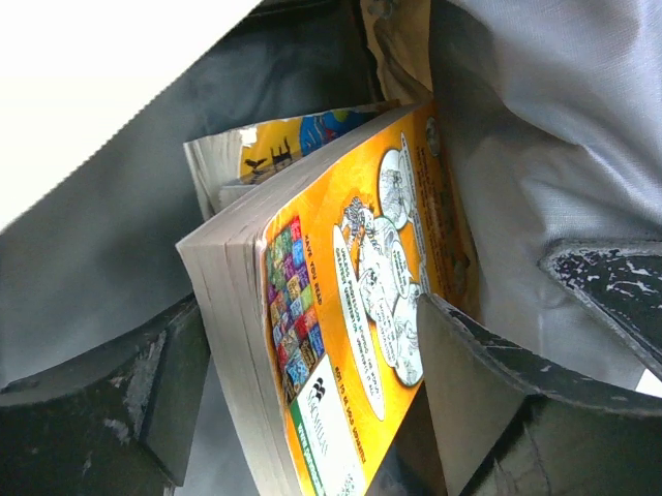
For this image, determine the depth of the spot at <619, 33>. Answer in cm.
Approx. 11.8 cm.
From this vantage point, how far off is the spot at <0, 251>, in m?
Approx. 0.139 m.
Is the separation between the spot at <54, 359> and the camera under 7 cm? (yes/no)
No.
